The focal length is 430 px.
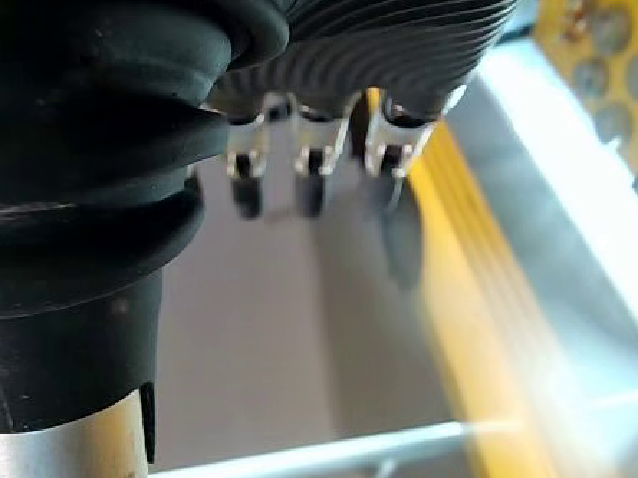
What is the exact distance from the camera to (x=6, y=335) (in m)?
0.054

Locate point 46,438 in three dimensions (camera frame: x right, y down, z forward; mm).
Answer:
(-45, 33, 64)

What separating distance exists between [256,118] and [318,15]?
0.051 metres

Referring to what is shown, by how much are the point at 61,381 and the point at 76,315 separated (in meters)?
0.012

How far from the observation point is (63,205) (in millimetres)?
51

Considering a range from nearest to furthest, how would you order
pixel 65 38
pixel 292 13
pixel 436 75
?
pixel 65 38, pixel 292 13, pixel 436 75

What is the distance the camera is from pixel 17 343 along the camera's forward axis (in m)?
0.055

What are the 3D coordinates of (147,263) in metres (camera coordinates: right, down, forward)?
(-0.025, 0.004, 0.059)

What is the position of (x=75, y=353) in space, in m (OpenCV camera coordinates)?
(-0.037, 0.018, 0.060)

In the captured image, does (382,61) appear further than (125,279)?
Yes

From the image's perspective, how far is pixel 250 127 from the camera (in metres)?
0.137

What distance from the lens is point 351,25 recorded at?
93mm

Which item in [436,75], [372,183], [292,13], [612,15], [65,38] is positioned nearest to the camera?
[65,38]

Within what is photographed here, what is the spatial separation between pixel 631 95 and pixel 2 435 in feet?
3.385

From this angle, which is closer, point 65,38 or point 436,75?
point 65,38

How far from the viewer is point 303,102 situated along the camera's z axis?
152 millimetres

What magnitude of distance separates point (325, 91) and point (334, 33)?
19 millimetres

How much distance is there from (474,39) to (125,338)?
3.79 inches

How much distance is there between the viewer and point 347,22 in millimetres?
92

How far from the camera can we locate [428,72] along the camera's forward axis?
11.5cm

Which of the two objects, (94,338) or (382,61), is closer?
(94,338)

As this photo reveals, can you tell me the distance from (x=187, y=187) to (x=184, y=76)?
21 millimetres

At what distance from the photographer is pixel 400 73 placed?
0.114 meters
